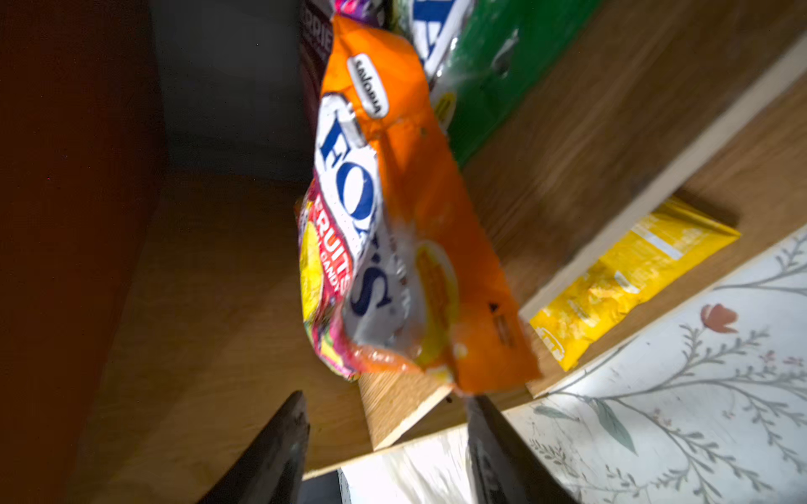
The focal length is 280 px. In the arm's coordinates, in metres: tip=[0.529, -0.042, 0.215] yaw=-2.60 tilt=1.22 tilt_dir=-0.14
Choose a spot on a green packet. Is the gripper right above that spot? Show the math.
Green packet: pixel (489, 74)
Going straight down, the gripper lands at: (668, 352)
Error right in the picture: about 0.034 m (measured parallel to the ground, though from here the point appears left of the landing spot)
Error up in the picture: about 0.099 m
Picture right, in the arm's axes = (cos(yaw), sin(yaw)) = (cos(-2.60), sin(-2.60)) = (-0.857, -0.516)
Picture up, in the arm's axes = (-sin(yaw), cos(yaw)) = (0.516, -0.857)
Move = error right * picture right + error up * picture up = 0.034 * (-0.857, -0.516) + 0.099 * (0.516, -0.857) = (0.022, -0.102) m
Target = tip + move = (0.529, -0.042) + (0.022, -0.102) = (0.551, -0.144) m
Length of the move = sqrt(0.022^2 + (-0.102)^2) = 0.104 m
Lined up (within 0.02 m)? 0.104 >= 0.02, so no
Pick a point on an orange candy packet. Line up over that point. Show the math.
Orange candy packet: pixel (410, 219)
Going straight down, the gripper lands at: (668, 352)
Error right in the picture: about 0.017 m (measured parallel to the ground, though from here the point appears left of the landing spot)
Error up in the picture: about 0.056 m
Picture right, in the arm's axes = (cos(yaw), sin(yaw)) = (cos(-2.60), sin(-2.60)) = (-0.857, -0.516)
Picture up, in the arm's axes = (-sin(yaw), cos(yaw)) = (0.516, -0.857)
Move = error right * picture right + error up * picture up = 0.017 * (-0.857, -0.516) + 0.056 * (0.516, -0.857) = (0.014, -0.057) m
Target = tip + move = (0.529, -0.042) + (0.014, -0.057) = (0.543, -0.099) m
Length of the move = sqrt(0.014^2 + (-0.057)^2) = 0.059 m
Already lined up (within 0.02 m)? 0.059 >= 0.02, so no
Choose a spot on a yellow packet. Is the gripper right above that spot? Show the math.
Yellow packet: pixel (633, 279)
Going straight down, the gripper lands at: (668, 352)
Error right in the picture: about 0.004 m
Error up in the picture: about 0.042 m
Picture right, in the arm's axes = (cos(yaw), sin(yaw)) = (cos(-2.60), sin(-2.60)) = (-0.857, -0.516)
Picture up, in the arm's axes = (-sin(yaw), cos(yaw)) = (0.516, -0.857)
Move = error right * picture right + error up * picture up = 0.004 * (-0.857, -0.516) + 0.042 * (0.516, -0.857) = (0.018, -0.038) m
Target = tip + move = (0.529, -0.042) + (0.018, -0.038) = (0.547, -0.080) m
Length of the move = sqrt(0.018^2 + (-0.038)^2) = 0.042 m
Lined up (within 0.02 m)? 0.042 >= 0.02, so no
